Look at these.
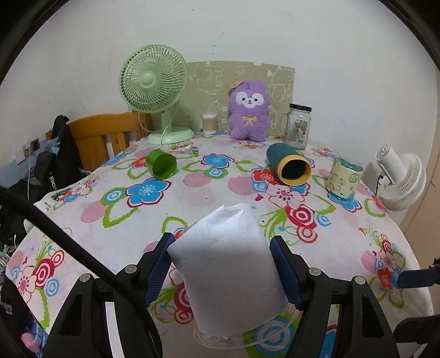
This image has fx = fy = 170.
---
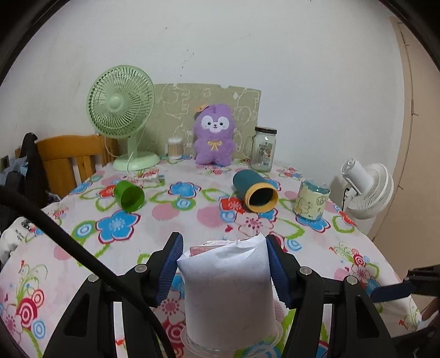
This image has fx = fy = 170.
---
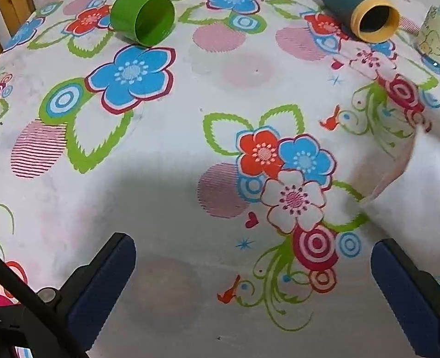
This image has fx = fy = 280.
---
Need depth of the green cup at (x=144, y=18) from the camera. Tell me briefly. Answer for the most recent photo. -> The z-distance from the camera to the green cup at (x=144, y=18) is 25.6 cm.
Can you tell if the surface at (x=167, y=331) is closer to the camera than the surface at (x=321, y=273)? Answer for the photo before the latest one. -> yes
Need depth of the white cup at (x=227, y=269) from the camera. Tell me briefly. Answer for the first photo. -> Seen from the camera, the white cup at (x=227, y=269) lies at a depth of 7.5 cm.
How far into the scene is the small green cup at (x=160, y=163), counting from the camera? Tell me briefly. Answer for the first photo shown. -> The small green cup at (x=160, y=163) sits 31.4 cm from the camera.
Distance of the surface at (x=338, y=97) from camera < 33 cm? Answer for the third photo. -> yes
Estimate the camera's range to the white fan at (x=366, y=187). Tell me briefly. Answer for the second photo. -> Measured from the camera, the white fan at (x=366, y=187) is 54.4 cm away.
